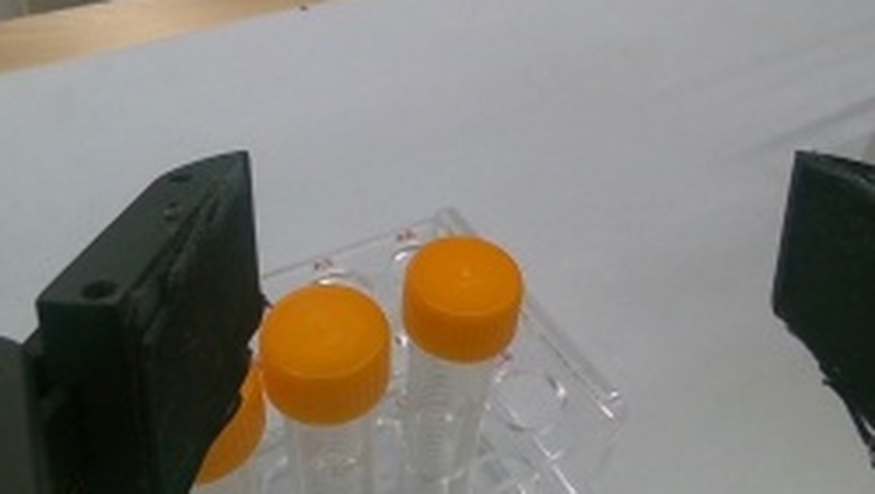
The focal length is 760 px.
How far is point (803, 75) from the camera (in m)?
0.442
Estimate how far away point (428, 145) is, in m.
0.366
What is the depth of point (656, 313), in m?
0.292
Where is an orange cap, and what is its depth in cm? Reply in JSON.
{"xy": [463, 278], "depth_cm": 13.1}
